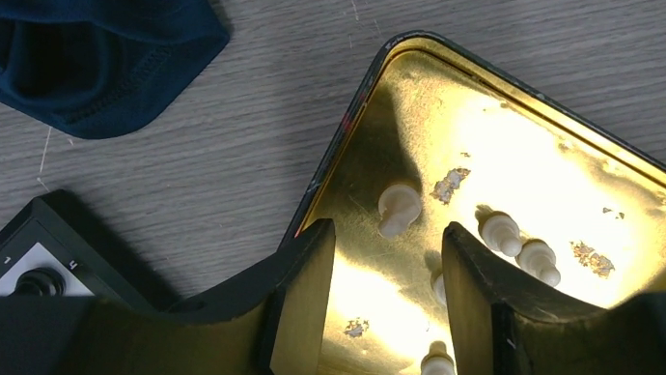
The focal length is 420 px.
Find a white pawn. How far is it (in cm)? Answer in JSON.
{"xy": [400, 201], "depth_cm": 17.3}
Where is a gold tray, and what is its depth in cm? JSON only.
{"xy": [641, 233], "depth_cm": 18.1}
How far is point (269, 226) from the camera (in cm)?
18.7
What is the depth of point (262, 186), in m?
0.184
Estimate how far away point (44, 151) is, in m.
0.182
